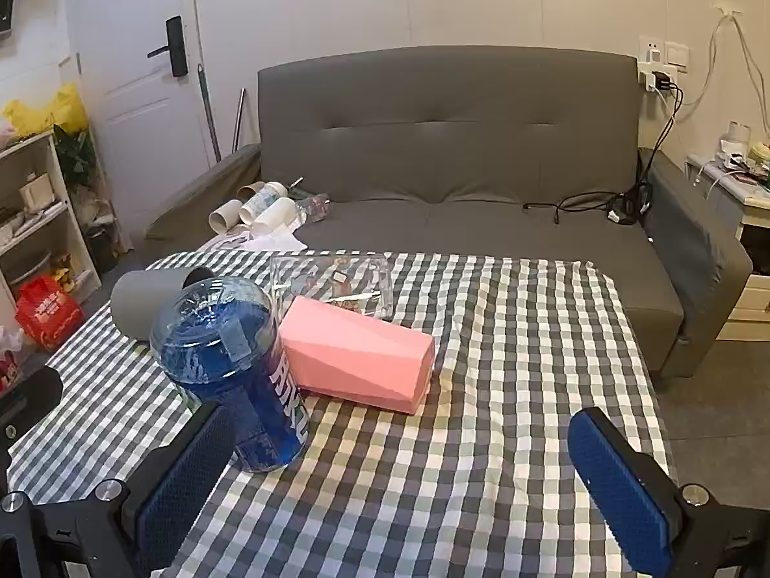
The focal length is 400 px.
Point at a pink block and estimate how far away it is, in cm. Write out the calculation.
Location: (344, 354)
Edges: (341, 397), (364, 315)
Size in the image = √((364 - 341)² + (397 - 315)²) = 85 px
Real size ≈ 5.4 cm
Depth = focal length × real size / size in the image = 400 × 5.4 / 85 = 25.4 cm
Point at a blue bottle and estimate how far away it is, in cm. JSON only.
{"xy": [214, 339], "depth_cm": 17.5}
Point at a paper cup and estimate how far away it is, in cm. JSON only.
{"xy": [228, 212], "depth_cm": 106.0}
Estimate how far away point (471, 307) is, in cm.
33.7
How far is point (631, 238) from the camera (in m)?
0.85
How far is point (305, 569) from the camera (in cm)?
16.8
